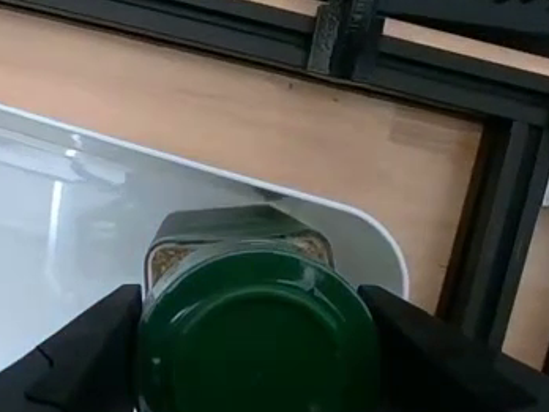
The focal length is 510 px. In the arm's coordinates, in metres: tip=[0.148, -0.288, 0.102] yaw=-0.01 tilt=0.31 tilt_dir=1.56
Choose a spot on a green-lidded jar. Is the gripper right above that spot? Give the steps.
Green-lidded jar: pixel (257, 348)
Going straight down, the gripper lands at: (252, 303)
Error right in the image: about -0.002 m
Error up in the image: about -0.001 m
Image right, in the arm's axes = (cos(yaw), sin(yaw)) = (cos(-0.01), sin(-0.01)) = (1.000, -0.010)
Image up, in the arm's axes = (-sin(yaw), cos(yaw)) = (0.010, 1.000)
Move = error right * image right + error up * image up = -0.002 * (1.000, -0.010) + (-0.001) * (0.010, 1.000) = (-0.002, -0.001) m
New position = tip + move = (0.148, -0.288) + (-0.002, -0.001) = (0.146, -0.289) m
Length of the move = sqrt((-0.002)^2 + (-0.001)^2) = 0.002 m
Lined up (within 0.02 m)? 0.002 < 0.02, so yes
